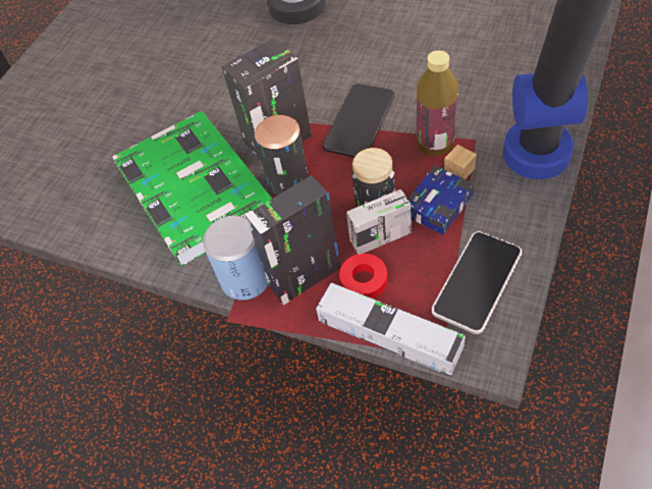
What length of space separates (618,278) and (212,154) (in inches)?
40.96

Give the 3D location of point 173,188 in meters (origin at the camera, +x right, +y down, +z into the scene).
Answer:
(-0.239, -0.087, 1.073)

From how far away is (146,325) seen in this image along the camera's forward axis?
168.1cm

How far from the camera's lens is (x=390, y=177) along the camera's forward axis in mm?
964

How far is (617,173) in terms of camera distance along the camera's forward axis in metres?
1.791

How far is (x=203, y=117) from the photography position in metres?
1.156

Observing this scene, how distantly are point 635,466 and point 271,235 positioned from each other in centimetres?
72.0

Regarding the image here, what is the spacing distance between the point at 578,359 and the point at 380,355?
786mm

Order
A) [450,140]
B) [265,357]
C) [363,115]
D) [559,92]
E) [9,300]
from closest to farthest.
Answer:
[559,92] → [450,140] → [363,115] → [265,357] → [9,300]

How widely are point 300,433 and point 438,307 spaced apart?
0.679m

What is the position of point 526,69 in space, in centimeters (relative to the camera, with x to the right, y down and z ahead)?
(34.6, -30.2, 118.1)

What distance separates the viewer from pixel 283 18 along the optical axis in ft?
4.289

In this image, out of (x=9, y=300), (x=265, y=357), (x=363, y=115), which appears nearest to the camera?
(x=363, y=115)

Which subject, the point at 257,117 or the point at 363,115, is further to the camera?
the point at 363,115

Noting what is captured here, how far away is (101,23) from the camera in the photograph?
138.3cm

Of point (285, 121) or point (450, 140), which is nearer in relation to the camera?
point (285, 121)

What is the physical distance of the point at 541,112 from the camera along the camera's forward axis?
0.942 m

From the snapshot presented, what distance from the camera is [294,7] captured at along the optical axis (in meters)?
1.290

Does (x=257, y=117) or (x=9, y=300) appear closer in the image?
(x=257, y=117)

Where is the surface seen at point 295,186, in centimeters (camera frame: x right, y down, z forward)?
(-3.8, -7.2, 85.5)

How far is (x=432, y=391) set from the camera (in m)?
1.508

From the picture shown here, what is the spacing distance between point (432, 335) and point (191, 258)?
38.3 cm

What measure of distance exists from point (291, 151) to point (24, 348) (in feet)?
3.447
